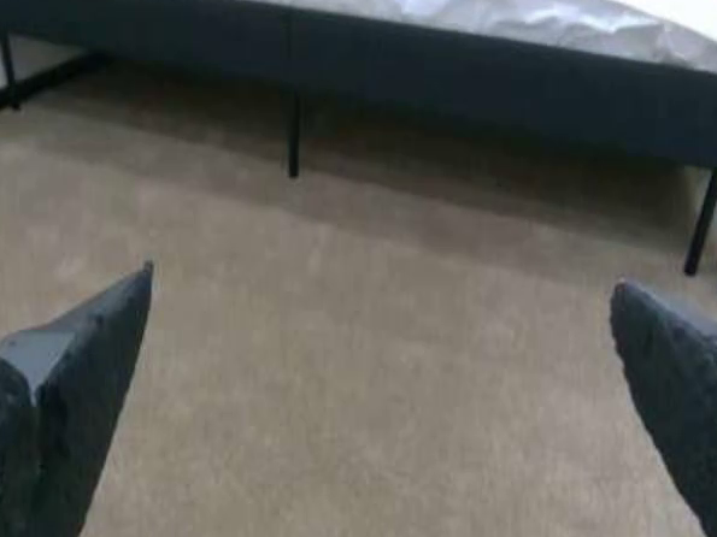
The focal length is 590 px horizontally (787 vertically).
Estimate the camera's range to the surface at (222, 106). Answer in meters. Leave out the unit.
1.923
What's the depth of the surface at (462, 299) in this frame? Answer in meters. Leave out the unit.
1.209
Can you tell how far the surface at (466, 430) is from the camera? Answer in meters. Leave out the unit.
0.943
